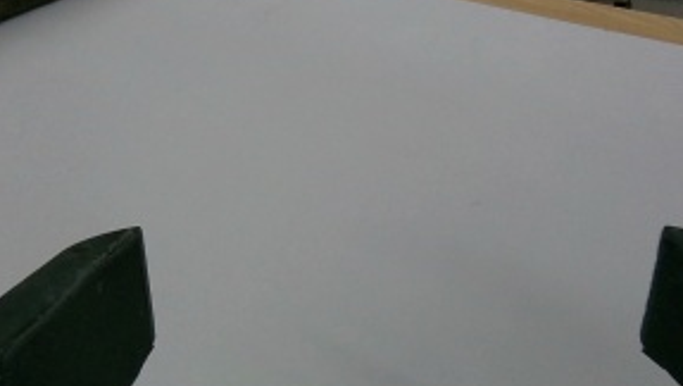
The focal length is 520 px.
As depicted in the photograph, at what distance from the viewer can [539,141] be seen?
0.945 ft

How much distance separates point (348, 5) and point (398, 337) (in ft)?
1.026

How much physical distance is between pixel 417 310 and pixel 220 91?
0.684ft

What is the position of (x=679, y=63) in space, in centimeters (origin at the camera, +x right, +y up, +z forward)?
(22.4, 8.6, 34.0)

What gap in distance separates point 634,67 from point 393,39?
6.46 inches

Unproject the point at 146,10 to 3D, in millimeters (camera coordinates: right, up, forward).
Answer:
(-166, 155, 446)

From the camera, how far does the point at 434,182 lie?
0.269 meters

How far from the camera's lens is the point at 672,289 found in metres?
0.082

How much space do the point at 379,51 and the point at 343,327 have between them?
0.754 feet

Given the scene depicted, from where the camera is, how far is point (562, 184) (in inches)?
10.29

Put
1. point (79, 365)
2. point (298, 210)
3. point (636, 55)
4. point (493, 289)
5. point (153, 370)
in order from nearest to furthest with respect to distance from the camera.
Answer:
point (79, 365) → point (153, 370) → point (493, 289) → point (298, 210) → point (636, 55)

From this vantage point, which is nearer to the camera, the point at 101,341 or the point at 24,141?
the point at 101,341

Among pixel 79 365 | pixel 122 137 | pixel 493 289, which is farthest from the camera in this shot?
pixel 122 137

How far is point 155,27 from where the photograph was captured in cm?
41.9

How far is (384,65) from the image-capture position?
1.176ft

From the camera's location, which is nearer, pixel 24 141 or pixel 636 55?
pixel 24 141

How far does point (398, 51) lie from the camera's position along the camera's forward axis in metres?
0.372

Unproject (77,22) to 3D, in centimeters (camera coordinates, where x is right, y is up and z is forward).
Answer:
(-21.8, 14.0, 43.3)

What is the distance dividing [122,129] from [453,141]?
0.198 m

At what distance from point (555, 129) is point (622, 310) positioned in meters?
0.124

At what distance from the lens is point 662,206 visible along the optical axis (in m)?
0.246

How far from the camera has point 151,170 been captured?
0.287m
